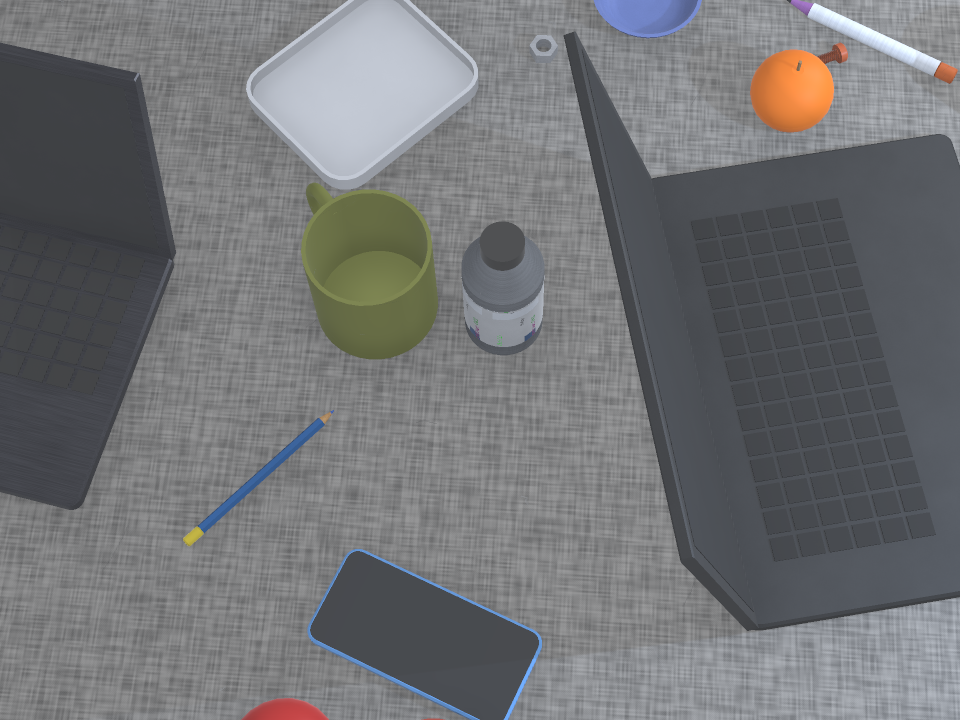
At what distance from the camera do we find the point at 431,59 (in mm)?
1227

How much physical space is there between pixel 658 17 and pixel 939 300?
1.040 feet

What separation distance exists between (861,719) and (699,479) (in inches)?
8.28

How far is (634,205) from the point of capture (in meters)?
1.02

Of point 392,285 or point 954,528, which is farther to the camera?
point 392,285

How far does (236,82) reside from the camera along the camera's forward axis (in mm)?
1226

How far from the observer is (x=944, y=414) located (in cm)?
109.1

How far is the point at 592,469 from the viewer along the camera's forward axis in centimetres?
109.3

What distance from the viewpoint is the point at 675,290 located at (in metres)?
1.11

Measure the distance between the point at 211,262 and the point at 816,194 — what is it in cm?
45.3

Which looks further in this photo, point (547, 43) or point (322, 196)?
point (547, 43)

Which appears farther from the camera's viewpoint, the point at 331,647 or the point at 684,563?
the point at 331,647

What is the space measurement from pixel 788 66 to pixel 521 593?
43.5 centimetres

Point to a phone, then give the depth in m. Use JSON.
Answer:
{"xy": [425, 637], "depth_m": 1.040}

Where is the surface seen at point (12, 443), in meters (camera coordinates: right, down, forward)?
(-0.328, 0.059, 1.097)

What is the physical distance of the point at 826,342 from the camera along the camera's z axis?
3.655ft

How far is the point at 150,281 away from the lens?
114.5cm

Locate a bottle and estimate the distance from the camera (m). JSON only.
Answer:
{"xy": [503, 289], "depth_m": 1.044}

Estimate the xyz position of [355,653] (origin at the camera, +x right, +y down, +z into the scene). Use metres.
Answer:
(-0.083, 0.195, 1.036)
